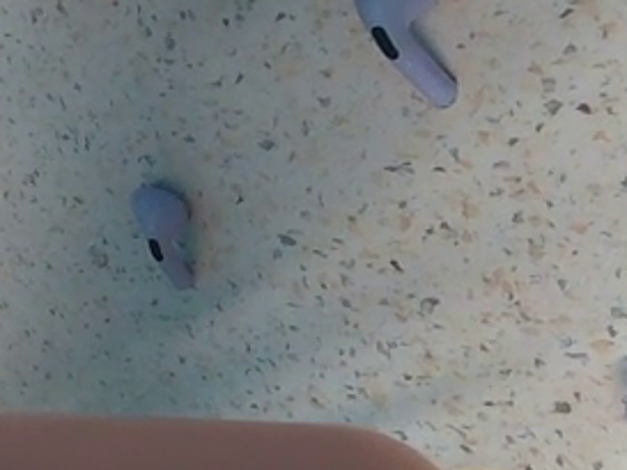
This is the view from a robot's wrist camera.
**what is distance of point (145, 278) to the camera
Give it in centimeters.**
26.9 cm

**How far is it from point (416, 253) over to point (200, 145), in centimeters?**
6.1 cm

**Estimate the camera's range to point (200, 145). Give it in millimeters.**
233 mm

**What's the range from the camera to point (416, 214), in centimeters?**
21.1 cm

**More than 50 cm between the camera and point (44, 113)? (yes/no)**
No

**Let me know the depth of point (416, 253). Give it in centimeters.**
21.6 cm

